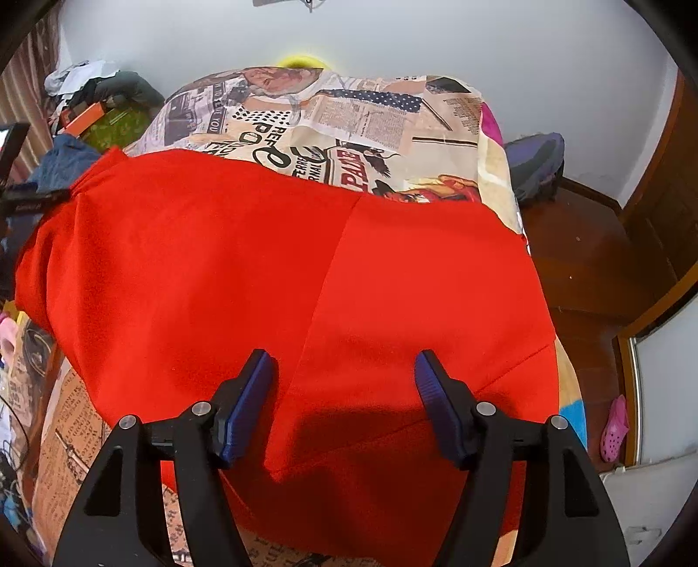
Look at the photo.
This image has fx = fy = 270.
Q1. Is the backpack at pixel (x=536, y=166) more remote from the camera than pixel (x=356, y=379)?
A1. Yes

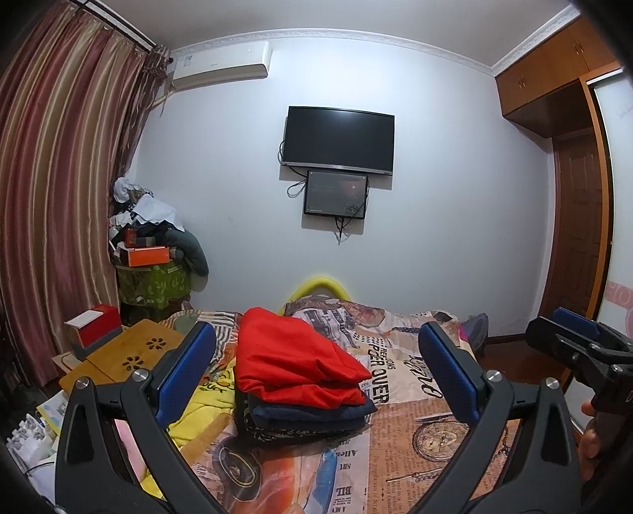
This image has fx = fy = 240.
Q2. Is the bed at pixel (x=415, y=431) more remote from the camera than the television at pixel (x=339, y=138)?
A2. No

